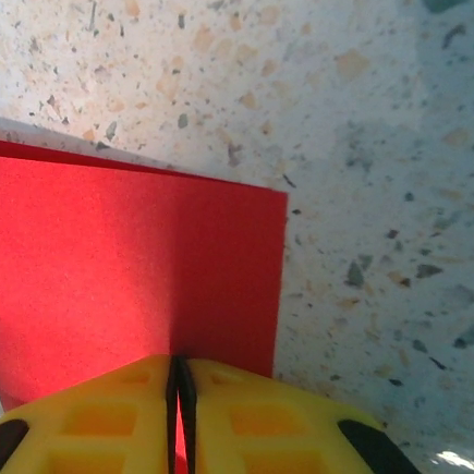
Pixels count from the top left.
**Question:** Using the camera on my hand, how far up or down is the red paper at (97, 264) from where I point?
**Answer:** 0.023 m up

**Question:** Tell me the sideways offset of the red paper at (97, 264) relative to the end effector.
**Answer:** 0.018 m left

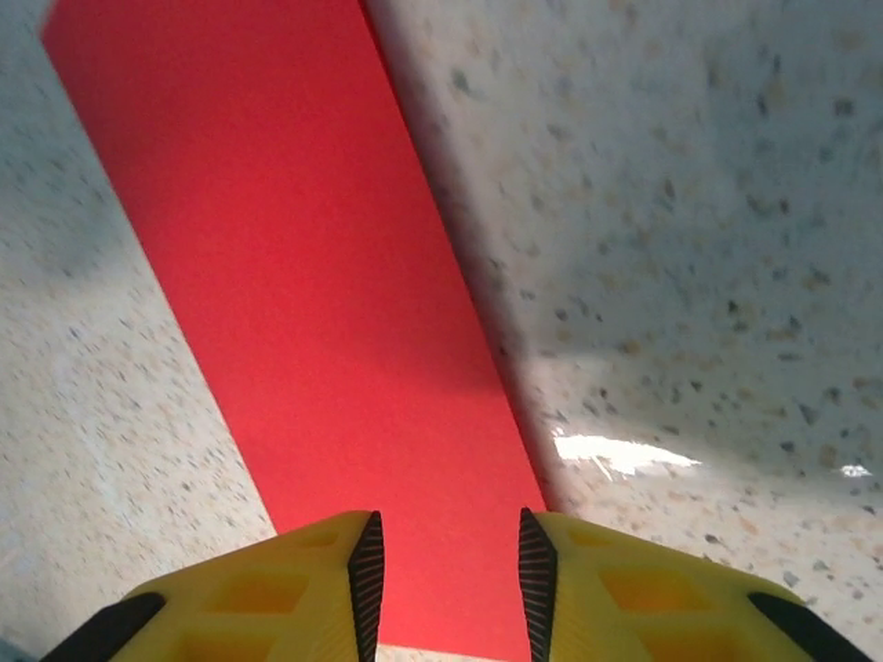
**Question:** Using the camera on my hand, how far up or down is the red paper at (243, 123) from where I point?
**Answer:** 0.061 m up

**Question:** Tell me the sideways offset of the red paper at (243, 123) relative to the end effector.
**Answer:** 0.049 m left

